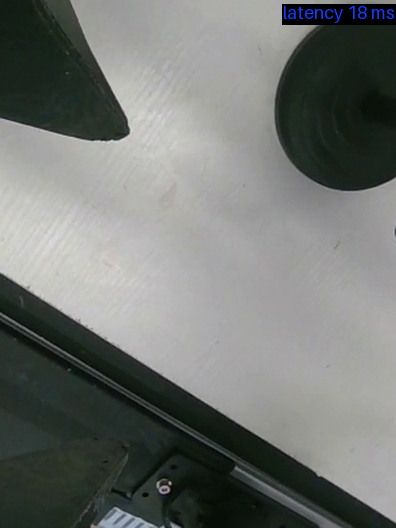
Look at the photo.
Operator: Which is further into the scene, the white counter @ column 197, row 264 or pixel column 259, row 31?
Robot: white counter @ column 197, row 264
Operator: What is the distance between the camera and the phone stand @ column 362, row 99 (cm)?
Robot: 32.6
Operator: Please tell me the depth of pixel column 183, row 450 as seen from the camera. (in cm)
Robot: 43.6
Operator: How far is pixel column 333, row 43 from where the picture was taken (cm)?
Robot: 31.4
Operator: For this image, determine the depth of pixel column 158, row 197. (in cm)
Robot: 34.8
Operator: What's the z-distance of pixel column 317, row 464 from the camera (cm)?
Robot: 47.0
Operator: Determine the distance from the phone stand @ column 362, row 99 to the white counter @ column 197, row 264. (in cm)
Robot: 15.3
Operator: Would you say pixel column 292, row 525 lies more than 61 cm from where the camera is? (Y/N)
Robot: N
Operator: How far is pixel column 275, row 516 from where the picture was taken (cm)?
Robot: 47.5
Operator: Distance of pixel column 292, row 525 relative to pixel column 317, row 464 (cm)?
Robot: 7.1
